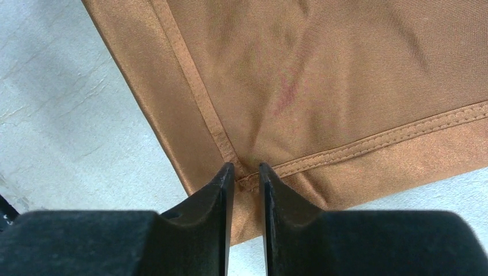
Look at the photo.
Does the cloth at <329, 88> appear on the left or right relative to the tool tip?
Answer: Easy: right.
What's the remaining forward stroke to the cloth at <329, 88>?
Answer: Looks like 0.026 m.
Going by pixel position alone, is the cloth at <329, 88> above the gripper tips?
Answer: Yes.
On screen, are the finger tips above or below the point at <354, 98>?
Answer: In the 2D image, the finger tips are below the point at <354, 98>.
